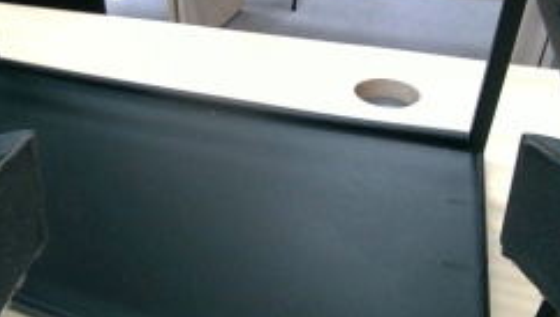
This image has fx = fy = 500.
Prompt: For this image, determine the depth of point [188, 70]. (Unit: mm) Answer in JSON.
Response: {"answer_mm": 388}

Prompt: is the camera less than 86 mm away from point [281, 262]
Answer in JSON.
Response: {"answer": false}

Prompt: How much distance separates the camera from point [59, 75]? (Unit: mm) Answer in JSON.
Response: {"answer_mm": 337}

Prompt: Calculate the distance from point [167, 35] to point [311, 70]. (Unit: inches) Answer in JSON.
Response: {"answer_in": 5.6}

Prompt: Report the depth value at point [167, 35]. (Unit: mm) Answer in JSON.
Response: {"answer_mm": 442}

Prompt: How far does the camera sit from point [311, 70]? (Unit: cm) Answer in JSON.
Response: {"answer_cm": 39.1}

